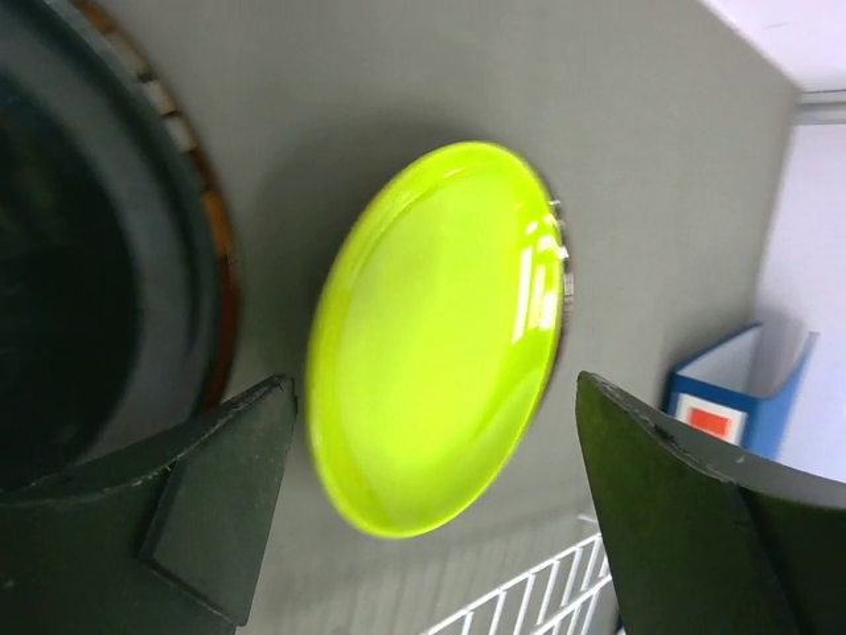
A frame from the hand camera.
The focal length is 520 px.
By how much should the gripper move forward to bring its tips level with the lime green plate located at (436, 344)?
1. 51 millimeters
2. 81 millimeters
1
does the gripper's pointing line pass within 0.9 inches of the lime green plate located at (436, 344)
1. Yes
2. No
2
